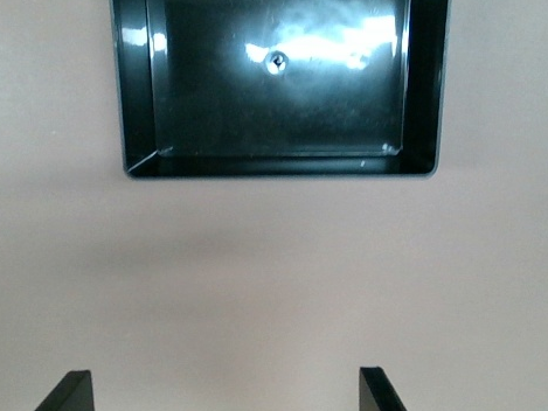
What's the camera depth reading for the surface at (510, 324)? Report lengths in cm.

It's roughly 60.9 centimeters from the lens.

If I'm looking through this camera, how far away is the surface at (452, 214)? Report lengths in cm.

Estimated at 57.3 centimeters.

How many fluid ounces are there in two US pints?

There are 32 US fluid ounces in two US pints.

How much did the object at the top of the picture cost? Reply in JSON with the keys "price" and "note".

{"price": null, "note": "The price can't be told from the photo."}

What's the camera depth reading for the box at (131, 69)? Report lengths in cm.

Estimated at 47.5 centimeters.

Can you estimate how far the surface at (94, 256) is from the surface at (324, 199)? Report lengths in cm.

Somewhere around 31.2 centimeters.

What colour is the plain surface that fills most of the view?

It is a pale pinkish beige.

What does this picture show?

A shiny black tray with a small round metallic-looking piece in it sits on a plain pale surface, with the tips of two dark gripper fingers at the bottom edge.

